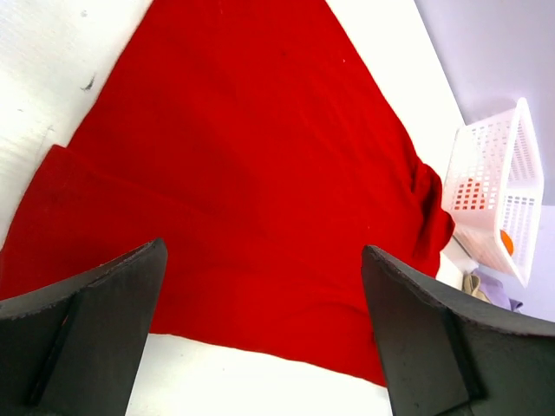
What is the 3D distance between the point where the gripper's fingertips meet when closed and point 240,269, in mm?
150

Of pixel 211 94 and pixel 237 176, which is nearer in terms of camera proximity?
pixel 211 94

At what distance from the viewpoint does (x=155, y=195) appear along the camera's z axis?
234mm

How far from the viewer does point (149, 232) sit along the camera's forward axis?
9.16 inches

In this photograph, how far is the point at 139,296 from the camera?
0.121m

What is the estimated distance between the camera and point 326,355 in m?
0.395

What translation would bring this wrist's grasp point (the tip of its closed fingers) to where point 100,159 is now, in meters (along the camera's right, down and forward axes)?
(-0.102, -0.049, 0.058)

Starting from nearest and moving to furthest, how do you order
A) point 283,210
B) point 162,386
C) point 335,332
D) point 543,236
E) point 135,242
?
point 135,242 < point 162,386 < point 283,210 < point 335,332 < point 543,236

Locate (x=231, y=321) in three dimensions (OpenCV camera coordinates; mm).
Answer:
(-39, 96, 292)

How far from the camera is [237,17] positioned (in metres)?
0.271

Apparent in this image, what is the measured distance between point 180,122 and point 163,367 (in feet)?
0.596

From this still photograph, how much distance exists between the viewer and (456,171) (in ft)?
1.974

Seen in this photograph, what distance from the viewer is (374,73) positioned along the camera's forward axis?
0.421 m

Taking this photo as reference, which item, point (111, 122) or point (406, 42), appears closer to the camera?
point (111, 122)

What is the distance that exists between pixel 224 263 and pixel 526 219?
0.792 meters

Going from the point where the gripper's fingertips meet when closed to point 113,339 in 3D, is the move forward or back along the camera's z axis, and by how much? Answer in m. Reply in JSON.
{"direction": "back", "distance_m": 0.047}

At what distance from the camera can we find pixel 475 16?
1.592ft

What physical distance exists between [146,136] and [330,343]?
0.309 m

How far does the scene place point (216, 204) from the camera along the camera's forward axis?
10.64 inches

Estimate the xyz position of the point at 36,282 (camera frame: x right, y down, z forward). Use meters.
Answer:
(-0.136, 0.041, 0.190)

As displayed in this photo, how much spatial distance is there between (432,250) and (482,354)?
510 mm

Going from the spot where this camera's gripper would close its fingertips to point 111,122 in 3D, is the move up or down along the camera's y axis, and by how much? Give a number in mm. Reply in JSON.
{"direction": "up", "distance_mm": 72}

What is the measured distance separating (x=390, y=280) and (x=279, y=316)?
23.9cm

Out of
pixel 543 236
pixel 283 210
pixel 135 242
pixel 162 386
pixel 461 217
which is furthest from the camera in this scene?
pixel 543 236

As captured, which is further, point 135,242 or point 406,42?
point 406,42

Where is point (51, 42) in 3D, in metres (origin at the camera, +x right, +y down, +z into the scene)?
(-0.125, -0.093, 0.187)

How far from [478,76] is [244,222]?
1.737 ft
